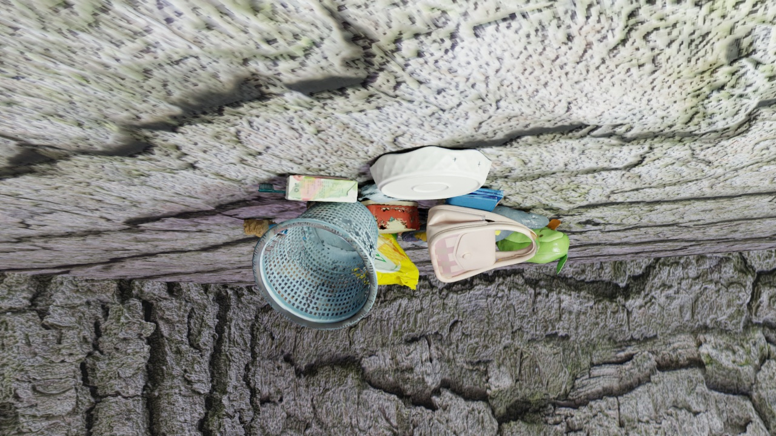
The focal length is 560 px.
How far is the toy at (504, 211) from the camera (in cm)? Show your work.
Endpoints: (401, 236), (548, 219)
Actual size ≈ 34.9 cm
Size in pixels = √((548 − 401)² + (236 − 219)²) = 148 px
Distance from the camera = focal length × actual size / size in pixels = 560 × 34.9 / 148 = 132.1 cm
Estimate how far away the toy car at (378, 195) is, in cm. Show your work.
Endpoints: (359, 195), (399, 200)
Actual size ≈ 7.8 cm
Size in pixels = √((399 − 359)² + (200 − 195)²) = 40 px
Distance from the camera = focal length × actual size / size in pixels = 560 × 7.8 / 40 = 109.2 cm
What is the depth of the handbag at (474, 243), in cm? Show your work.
Endpoints: (427, 243), (537, 243)
Actual size ≈ 23.5 cm
Size in pixels = 537 − 427 = 110 px
Distance from the camera = focal length × actual size / size in pixels = 560 × 23.5 / 110 = 119.6 cm
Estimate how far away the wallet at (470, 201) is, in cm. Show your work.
Endpoints: (446, 199), (495, 207)
Actual size ≈ 10.3 cm
Size in pixels = √((495 − 446)² + (207 − 199)²) = 50 px
Distance from the camera = focal length × actual size / size in pixels = 560 × 10.3 / 50 = 115.4 cm
